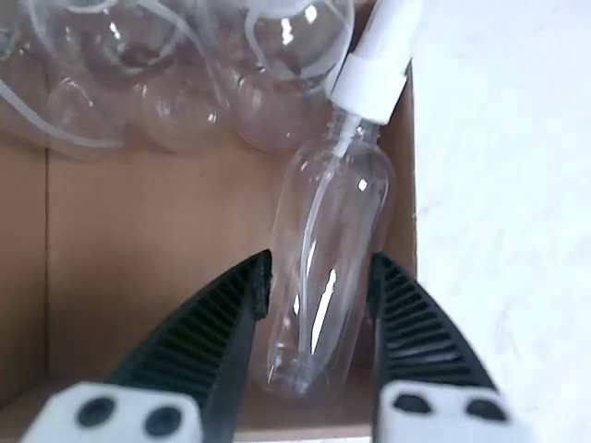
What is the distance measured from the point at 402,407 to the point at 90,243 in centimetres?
17.1

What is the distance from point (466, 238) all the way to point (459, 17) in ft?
0.370

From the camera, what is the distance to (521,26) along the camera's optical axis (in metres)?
0.216

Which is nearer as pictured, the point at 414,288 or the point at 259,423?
the point at 414,288

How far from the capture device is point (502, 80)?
0.701ft

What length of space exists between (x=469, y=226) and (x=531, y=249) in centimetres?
3.2

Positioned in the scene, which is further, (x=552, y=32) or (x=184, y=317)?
(x=552, y=32)

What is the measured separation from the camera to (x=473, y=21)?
215mm

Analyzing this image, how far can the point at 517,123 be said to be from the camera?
0.212 meters

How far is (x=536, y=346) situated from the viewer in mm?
204

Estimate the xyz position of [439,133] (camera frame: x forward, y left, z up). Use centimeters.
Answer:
(21.1, -7.5, 4.2)

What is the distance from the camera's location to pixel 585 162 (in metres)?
0.212

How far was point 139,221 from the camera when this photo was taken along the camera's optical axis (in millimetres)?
202

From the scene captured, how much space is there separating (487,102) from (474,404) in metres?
0.177

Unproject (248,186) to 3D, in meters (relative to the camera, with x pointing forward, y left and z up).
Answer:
(0.205, 0.020, 0.015)

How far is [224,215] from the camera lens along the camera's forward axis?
0.203m

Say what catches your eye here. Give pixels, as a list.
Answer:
- clear bottle (331, 231)
